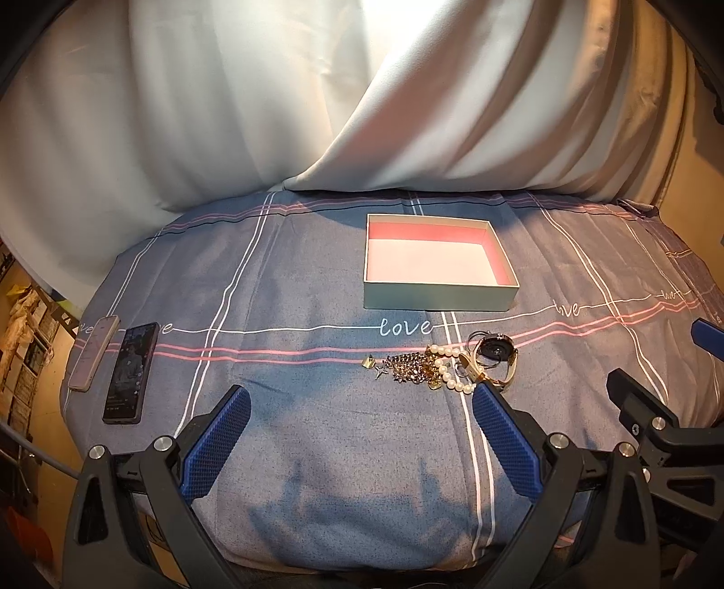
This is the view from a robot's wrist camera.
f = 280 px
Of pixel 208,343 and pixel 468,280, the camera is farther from pixel 468,280.
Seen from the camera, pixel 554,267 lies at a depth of 38.8 cm.
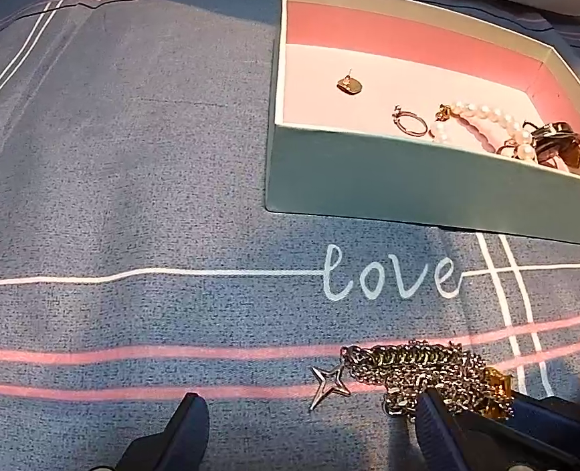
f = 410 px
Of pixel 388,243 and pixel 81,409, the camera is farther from pixel 388,243.
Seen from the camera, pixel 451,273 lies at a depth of 16.9 cm.
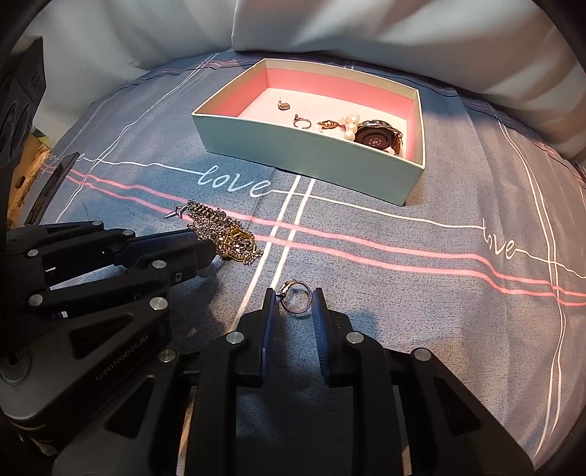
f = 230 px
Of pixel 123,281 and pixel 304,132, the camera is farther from pixel 304,132.
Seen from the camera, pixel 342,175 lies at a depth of 17.1 cm.
